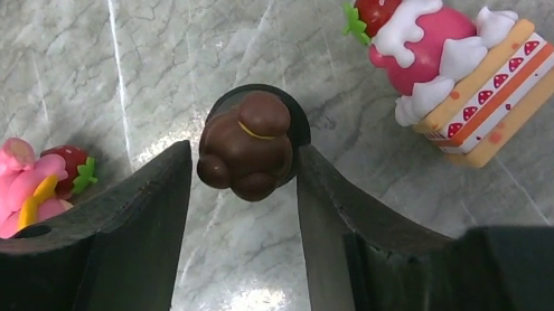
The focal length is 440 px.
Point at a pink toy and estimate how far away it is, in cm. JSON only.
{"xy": [13, 176], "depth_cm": 17.3}
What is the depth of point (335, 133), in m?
0.190
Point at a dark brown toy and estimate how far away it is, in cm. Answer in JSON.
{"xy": [256, 126], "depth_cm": 13.3}
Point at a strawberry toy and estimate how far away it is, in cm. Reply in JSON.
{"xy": [81, 165], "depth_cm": 19.2}
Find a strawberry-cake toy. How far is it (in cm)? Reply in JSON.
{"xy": [470, 78], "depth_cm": 14.5}
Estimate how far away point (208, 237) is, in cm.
19.7
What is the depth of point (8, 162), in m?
0.170
